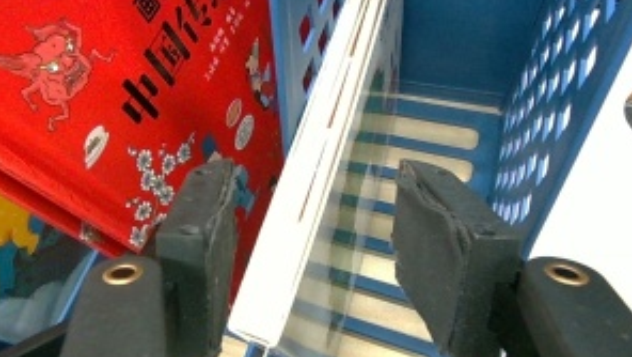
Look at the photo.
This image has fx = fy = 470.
Between the white book at pixel x=325, y=150 and the red book at pixel x=69, y=45, the greater distance from the camera belongs to the white book.
Between the point at x=338, y=150 and the point at x=398, y=308, the greater distance from the camera belongs to the point at x=398, y=308.
Between the point at x=212, y=129 and the point at x=146, y=274, the greater distance from the camera belongs to the point at x=212, y=129.
Between the point at x=502, y=270 and the point at x=73, y=56, the greater distance from the camera belongs to the point at x=73, y=56.
